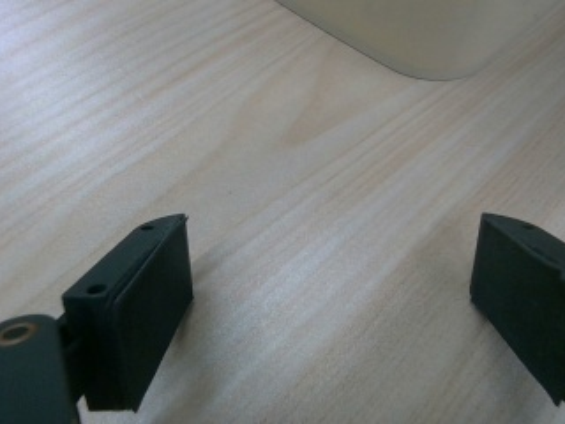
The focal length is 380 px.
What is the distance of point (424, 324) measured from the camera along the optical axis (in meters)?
0.100

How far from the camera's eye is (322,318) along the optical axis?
0.333 feet

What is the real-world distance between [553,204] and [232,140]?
0.107 metres

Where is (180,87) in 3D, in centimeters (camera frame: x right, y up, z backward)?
(-3.8, 4.6, -14.5)

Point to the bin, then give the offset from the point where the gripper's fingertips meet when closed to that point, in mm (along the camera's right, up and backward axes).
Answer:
(422, 41), offset (33, 66, -17)

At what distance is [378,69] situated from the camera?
0.482 feet

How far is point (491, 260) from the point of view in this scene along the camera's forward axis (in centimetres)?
8.0

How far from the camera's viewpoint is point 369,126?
0.439 ft

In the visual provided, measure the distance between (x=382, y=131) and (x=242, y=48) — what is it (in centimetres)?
6.7

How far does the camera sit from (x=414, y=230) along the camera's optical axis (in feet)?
0.372

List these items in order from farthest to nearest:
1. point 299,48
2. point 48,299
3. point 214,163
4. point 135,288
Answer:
point 299,48
point 214,163
point 48,299
point 135,288

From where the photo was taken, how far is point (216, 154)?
0.129 m

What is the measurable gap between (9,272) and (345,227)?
9.6 cm

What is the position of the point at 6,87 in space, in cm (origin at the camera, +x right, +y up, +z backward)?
(-10.2, 4.6, -14.7)

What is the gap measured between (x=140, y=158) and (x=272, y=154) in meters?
0.044

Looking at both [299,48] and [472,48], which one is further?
[299,48]

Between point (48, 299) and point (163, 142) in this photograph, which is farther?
point (163, 142)

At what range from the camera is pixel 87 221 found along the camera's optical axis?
11.8 cm
